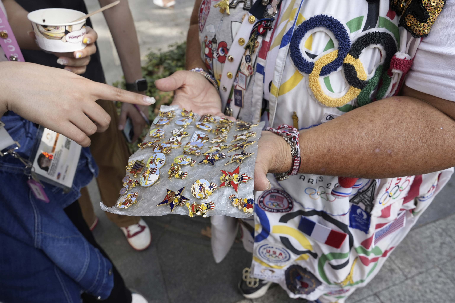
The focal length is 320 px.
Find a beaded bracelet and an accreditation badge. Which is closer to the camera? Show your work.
Beaded bracelet: at (294, 149), depth ≈ 51.3 cm
Accreditation badge: at (56, 158), depth ≈ 64.6 cm
Compare the depths: 51.3 < 64.6
Answer: beaded bracelet
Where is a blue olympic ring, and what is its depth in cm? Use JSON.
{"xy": [331, 27], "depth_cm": 48.2}
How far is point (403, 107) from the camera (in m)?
0.480
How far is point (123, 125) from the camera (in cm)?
88.4
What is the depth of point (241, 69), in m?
0.587
